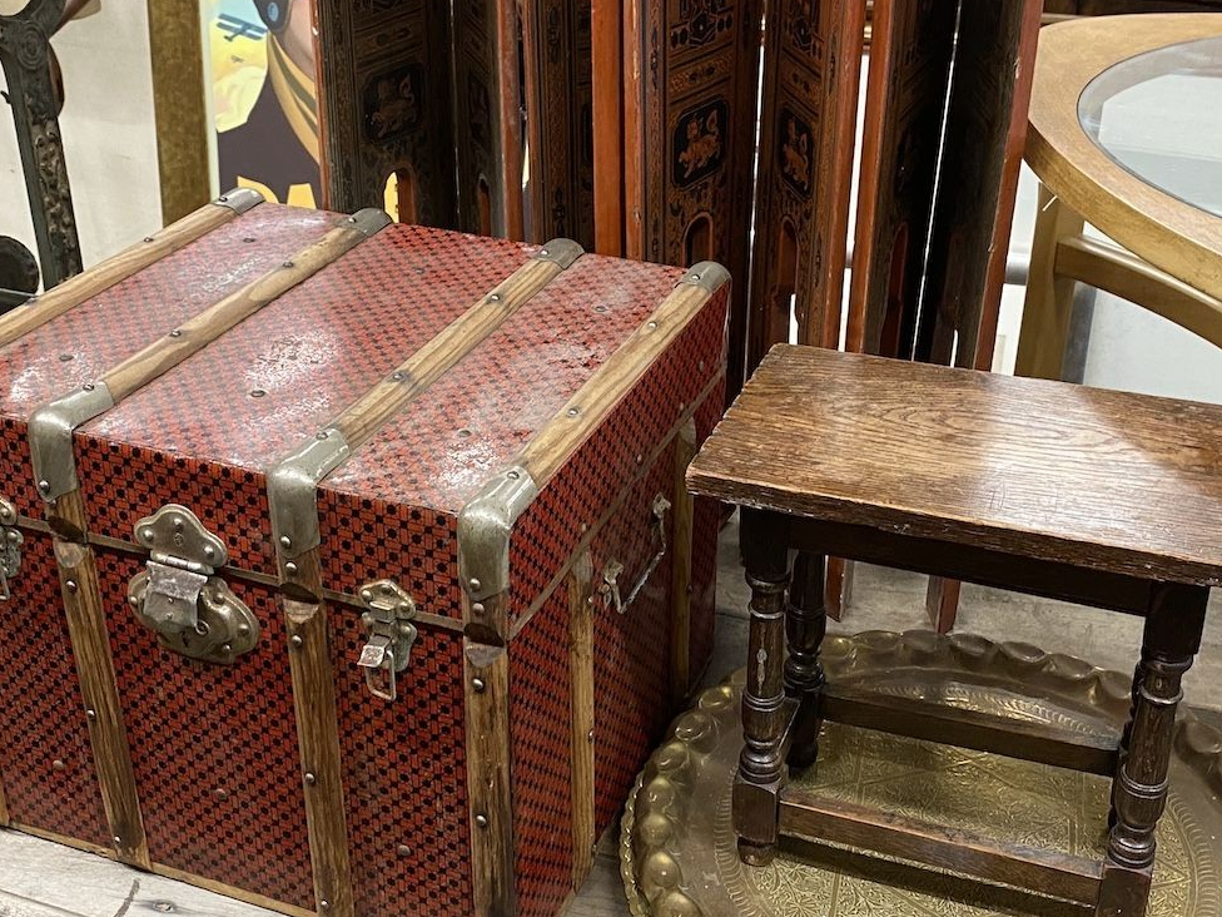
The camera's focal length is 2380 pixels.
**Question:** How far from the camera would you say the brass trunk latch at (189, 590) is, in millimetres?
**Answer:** approx. 1826 millimetres

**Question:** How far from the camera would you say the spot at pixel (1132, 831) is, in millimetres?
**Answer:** approx. 1818 millimetres

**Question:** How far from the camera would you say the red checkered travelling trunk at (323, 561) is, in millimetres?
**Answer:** approx. 1782 millimetres

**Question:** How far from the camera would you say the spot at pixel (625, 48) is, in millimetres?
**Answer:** approx. 2109 millimetres

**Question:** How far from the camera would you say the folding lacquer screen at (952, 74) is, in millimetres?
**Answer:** approx. 2311 millimetres

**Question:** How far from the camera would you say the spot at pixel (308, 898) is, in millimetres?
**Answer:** approx. 1947 millimetres

